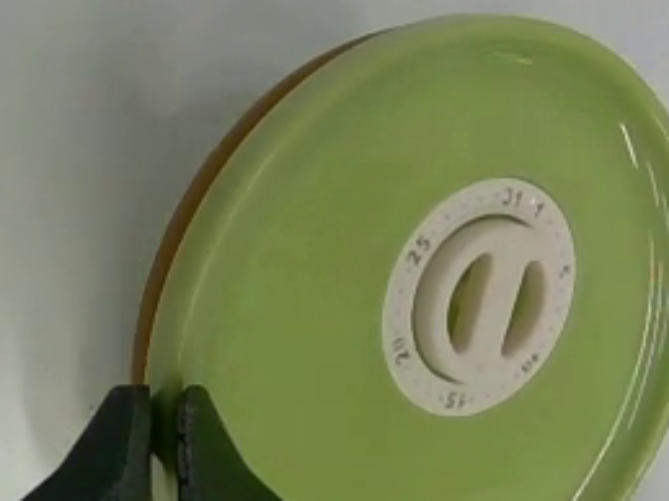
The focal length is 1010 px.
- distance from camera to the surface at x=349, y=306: 0.162 metres.
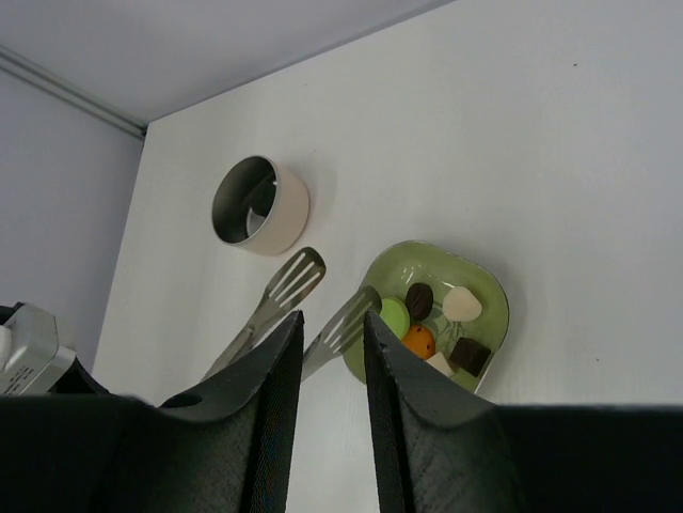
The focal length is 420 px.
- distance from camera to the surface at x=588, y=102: 0.367 metres.
